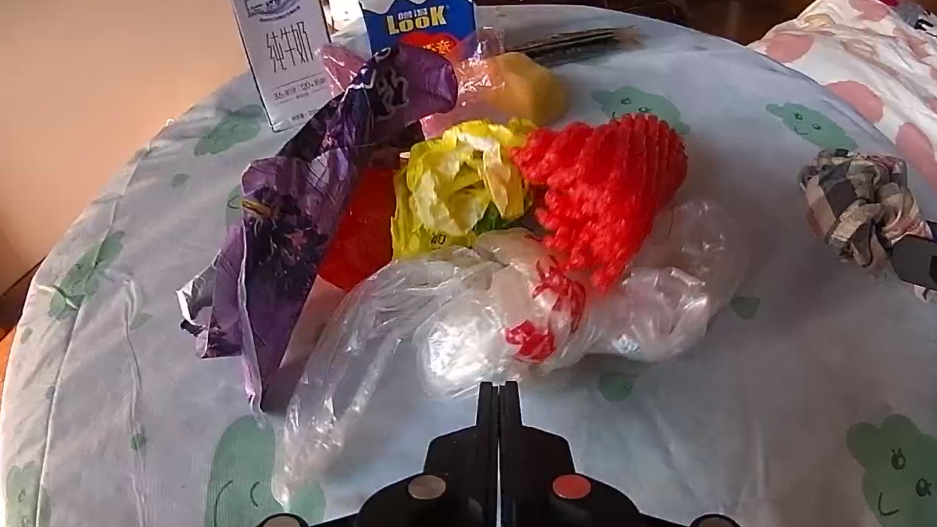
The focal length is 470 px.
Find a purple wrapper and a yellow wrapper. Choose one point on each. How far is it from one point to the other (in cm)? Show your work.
Purple wrapper: pixel (315, 209), depth ≈ 13.8 cm
Yellow wrapper: pixel (459, 187), depth ≈ 14.4 cm
Gap across the image ≈ 4.6 cm
Depth gap = 14.4 - 13.8 = 0.6 cm
Straight-line distance = √(gap across the image² + depth gap²) = √(4.6² + 0.6²) = 4.6 cm
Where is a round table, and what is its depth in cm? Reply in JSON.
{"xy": [760, 450], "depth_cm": 12.1}
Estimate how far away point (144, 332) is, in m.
0.167
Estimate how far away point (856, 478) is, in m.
0.105
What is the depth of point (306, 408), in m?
0.140
